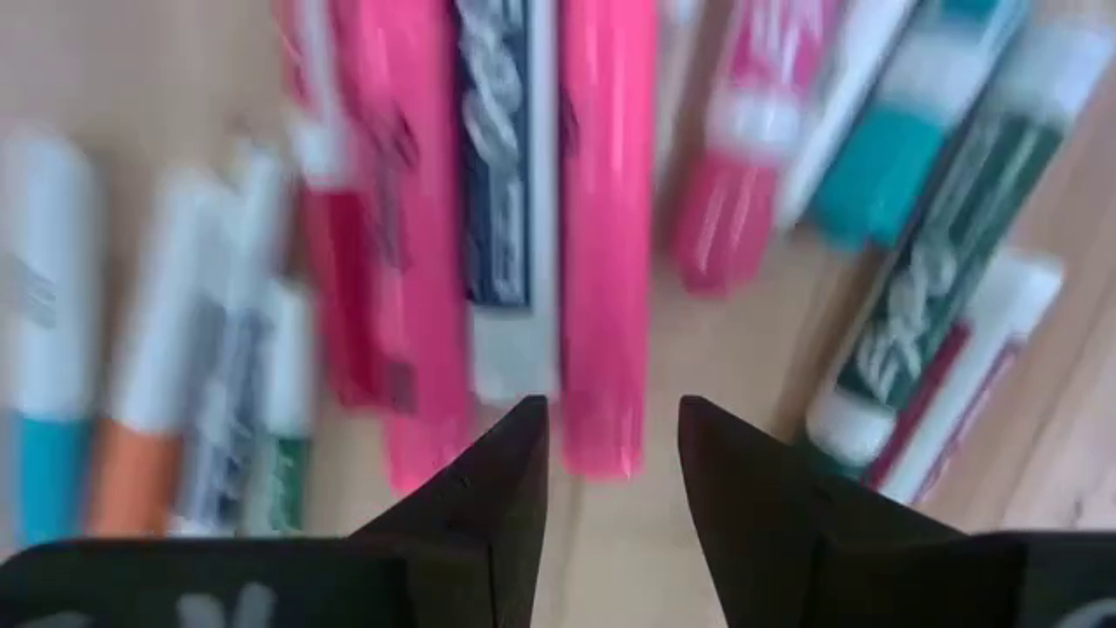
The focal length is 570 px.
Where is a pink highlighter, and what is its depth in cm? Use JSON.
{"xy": [611, 28], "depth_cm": 9.1}
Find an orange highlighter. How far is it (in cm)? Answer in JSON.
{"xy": [142, 433], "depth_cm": 11.1}
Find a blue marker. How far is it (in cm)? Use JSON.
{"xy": [53, 177], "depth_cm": 9.7}
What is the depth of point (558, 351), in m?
0.110
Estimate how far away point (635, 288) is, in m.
0.106
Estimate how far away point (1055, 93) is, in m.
0.102
